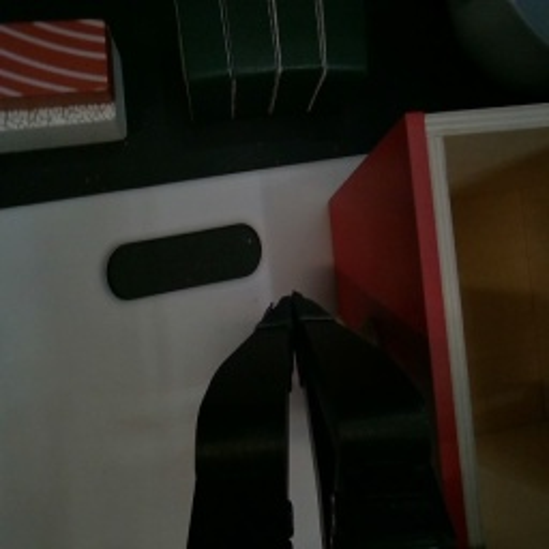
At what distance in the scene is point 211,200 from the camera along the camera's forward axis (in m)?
0.185

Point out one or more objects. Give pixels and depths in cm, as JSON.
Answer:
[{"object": "striped toy", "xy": [56, 65], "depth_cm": 15.2}]

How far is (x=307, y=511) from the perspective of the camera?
184 mm

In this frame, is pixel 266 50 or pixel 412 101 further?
pixel 412 101

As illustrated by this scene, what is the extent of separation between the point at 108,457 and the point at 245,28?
0.175m

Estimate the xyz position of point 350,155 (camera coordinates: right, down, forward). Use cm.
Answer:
(4.7, -5.4, 20.3)

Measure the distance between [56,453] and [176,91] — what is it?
157 millimetres

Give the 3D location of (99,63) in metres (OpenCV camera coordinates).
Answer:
(-0.080, -0.074, 0.155)

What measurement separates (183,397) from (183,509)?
4.4cm

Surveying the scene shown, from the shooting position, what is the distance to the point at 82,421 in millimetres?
170

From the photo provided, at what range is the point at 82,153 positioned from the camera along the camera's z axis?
18.0 cm

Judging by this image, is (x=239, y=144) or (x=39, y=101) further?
(x=239, y=144)

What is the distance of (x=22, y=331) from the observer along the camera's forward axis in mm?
168

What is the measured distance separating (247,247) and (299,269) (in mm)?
30

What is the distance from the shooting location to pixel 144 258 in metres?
0.179

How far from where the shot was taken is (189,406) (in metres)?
0.178

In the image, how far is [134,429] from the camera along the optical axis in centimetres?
17.3
